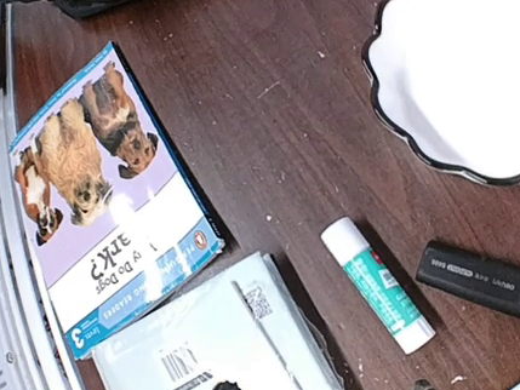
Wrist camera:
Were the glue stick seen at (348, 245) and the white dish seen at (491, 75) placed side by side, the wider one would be the white dish.
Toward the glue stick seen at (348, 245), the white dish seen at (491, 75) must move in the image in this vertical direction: down.
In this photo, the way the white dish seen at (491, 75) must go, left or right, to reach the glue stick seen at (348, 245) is left.
